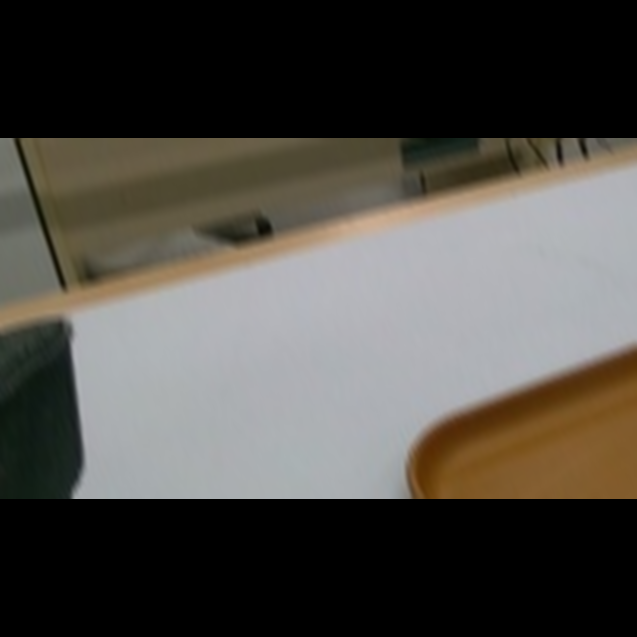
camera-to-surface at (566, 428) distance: 246 mm
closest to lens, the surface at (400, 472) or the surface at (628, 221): the surface at (400, 472)
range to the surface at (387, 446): 255 mm
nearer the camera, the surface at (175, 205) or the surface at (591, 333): the surface at (591, 333)
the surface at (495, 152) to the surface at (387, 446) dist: 1493 mm
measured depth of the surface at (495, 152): 1624 mm
